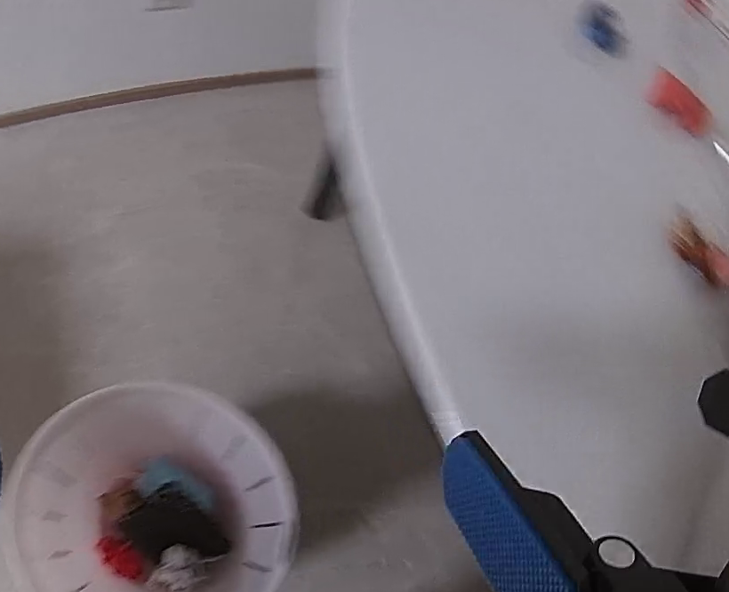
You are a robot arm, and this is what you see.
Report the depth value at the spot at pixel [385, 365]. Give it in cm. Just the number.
112.5
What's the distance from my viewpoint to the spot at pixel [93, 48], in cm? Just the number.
107.8
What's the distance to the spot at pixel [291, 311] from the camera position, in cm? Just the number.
112.3
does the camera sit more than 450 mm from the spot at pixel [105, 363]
Yep.
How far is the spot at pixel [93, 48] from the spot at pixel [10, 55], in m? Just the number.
0.204
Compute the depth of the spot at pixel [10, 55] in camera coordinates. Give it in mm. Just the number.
978
